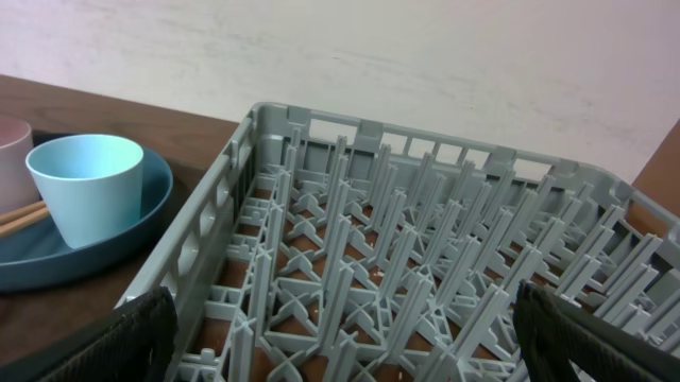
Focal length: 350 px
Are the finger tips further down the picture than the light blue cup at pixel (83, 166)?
yes
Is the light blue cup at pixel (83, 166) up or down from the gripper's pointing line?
down
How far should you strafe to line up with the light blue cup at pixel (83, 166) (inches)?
8.6 inches left
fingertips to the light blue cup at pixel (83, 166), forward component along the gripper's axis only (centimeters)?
20.0 centimeters
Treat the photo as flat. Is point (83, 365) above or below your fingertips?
below
